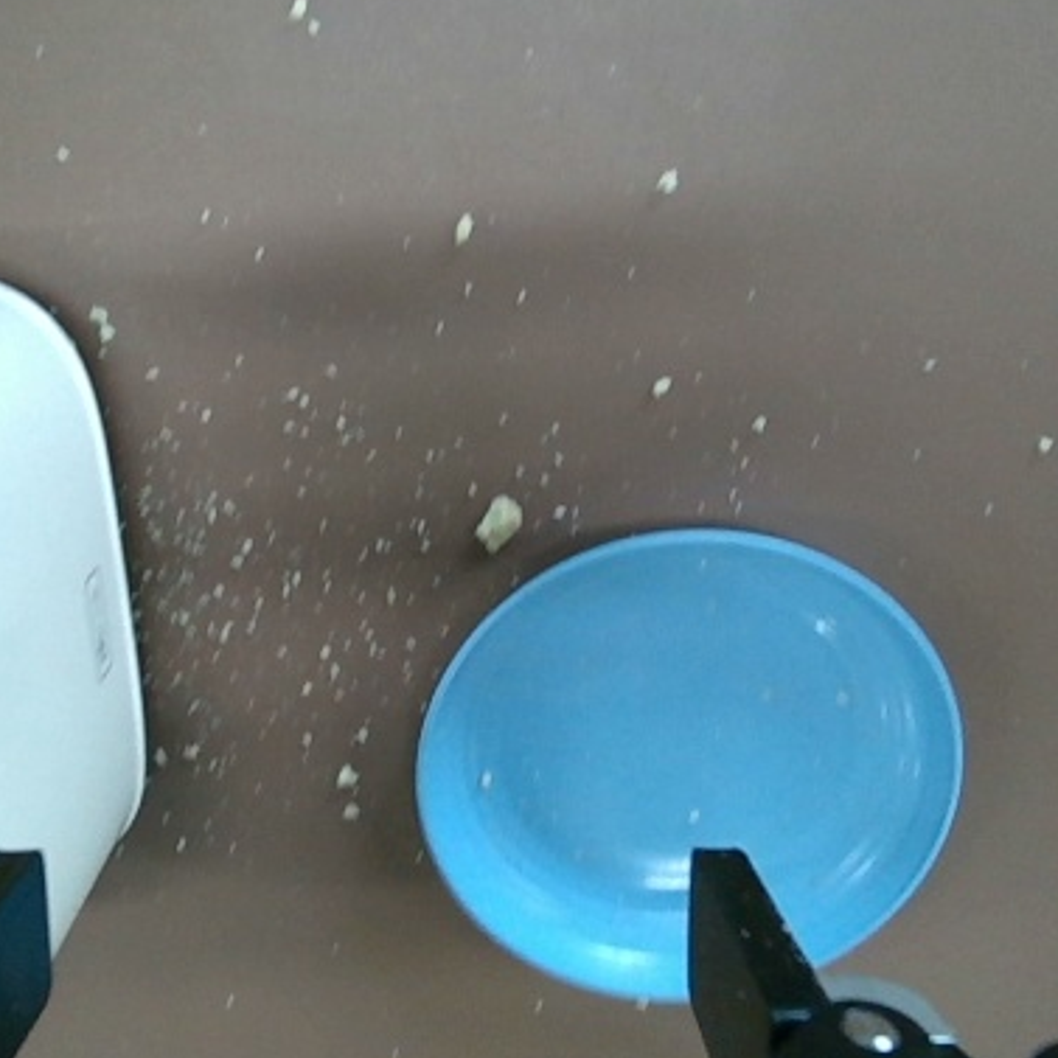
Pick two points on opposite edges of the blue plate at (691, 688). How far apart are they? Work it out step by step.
True size ≈ 19.7 cm
Edges: (424, 828), (951, 693)
Size in pixels = √((951 - 424)² + (828 - 693)²) = 544 px
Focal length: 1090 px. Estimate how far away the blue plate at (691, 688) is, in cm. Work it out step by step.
Distance = focal length × true size / size in pixels = 1090 × 19.7 / 544 = 39.5 cm
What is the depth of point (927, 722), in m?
0.395
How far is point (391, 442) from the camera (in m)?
0.388
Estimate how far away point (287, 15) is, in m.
0.346
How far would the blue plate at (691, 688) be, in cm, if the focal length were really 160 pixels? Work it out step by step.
Distance = focal length × true size / size in pixels = 160 × 19.7 / 544 = 5.8 cm
